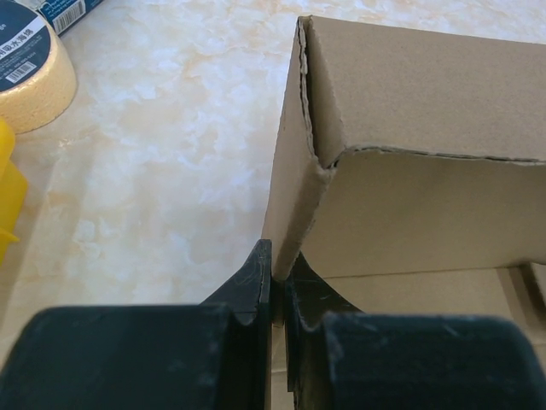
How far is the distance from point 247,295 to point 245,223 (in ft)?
0.553

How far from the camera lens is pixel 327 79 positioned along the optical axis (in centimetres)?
8.4

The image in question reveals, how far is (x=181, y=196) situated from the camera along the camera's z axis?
253 millimetres

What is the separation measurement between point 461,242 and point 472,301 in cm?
6.2

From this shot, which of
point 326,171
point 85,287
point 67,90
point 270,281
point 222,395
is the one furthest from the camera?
point 67,90

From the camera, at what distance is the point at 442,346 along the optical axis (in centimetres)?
3.2

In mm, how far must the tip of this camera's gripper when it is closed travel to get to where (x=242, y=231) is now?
105

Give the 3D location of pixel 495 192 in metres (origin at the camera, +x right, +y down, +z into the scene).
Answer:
(0.110, -0.007, 0.167)

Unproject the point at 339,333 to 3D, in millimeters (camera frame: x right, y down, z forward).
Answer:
(6, 12, 32)

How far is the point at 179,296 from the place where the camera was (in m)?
0.224

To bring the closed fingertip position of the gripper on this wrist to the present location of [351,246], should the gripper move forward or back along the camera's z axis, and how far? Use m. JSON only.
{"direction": "forward", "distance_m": 0.054}

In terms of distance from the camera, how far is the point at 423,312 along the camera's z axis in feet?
0.110

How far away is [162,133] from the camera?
0.893 feet

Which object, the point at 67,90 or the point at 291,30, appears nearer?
the point at 67,90

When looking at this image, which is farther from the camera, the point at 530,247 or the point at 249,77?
the point at 249,77

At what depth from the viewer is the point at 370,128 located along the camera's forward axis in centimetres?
7.5

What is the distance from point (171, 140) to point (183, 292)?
123 mm

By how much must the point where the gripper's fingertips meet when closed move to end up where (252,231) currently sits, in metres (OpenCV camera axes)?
(-0.019, 0.000, 0.102)

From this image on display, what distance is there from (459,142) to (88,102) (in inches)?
11.30

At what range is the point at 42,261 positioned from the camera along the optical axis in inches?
8.61

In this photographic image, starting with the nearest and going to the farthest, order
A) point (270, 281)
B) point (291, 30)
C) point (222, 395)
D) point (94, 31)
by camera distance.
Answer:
1. point (222, 395)
2. point (270, 281)
3. point (94, 31)
4. point (291, 30)

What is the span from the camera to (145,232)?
23.8cm

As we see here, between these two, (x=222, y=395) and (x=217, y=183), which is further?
(x=217, y=183)

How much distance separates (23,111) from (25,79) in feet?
0.075

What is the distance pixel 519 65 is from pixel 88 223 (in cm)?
25.3

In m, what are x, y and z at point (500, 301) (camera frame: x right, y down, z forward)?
(0.166, 0.072, 0.245)

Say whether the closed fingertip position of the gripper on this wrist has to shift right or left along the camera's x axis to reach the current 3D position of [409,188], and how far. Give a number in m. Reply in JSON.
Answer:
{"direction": "right", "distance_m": 0.062}
